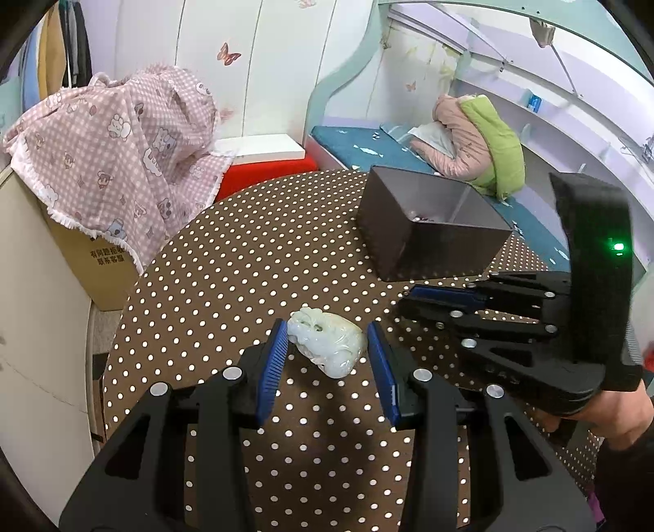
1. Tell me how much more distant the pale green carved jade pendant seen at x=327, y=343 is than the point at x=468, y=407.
5.4cm
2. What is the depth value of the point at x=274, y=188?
29.7cm
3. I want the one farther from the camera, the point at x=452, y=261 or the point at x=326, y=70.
the point at x=326, y=70
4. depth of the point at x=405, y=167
118.3cm
